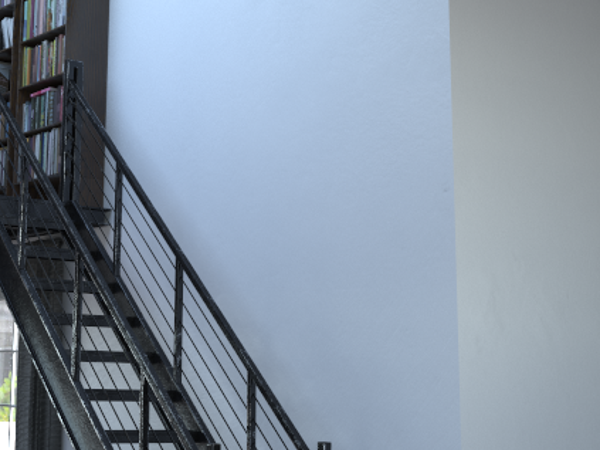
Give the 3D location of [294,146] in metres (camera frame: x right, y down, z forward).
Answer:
(-0.03, -0.37, 5.92)

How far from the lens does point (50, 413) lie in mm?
7202

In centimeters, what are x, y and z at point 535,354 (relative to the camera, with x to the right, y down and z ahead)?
(95, 52, 539)

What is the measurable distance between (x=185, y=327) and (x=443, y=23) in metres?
2.14

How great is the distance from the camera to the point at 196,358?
250 inches

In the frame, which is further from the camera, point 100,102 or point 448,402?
point 100,102

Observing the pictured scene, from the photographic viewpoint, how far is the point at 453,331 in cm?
512

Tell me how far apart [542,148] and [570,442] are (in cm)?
123

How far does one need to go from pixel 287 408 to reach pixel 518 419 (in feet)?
3.51

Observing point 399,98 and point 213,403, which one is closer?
point 399,98

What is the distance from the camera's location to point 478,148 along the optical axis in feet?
17.4

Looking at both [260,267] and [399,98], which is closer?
[399,98]

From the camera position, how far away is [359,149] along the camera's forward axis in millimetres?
5589

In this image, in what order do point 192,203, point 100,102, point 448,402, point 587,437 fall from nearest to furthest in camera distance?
1. point 448,402
2. point 587,437
3. point 192,203
4. point 100,102

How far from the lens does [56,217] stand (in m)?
6.79

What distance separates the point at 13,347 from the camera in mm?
8035

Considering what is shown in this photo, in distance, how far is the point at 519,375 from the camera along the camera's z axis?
209 inches

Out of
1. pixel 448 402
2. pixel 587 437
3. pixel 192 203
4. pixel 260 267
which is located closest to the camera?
pixel 448 402

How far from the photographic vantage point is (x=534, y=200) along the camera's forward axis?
216 inches

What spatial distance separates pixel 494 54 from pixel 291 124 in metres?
1.04

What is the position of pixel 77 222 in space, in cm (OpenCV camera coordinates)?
(-120, -1, 675)

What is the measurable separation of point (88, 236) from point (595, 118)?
2.64 metres

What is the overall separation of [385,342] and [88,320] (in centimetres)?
156
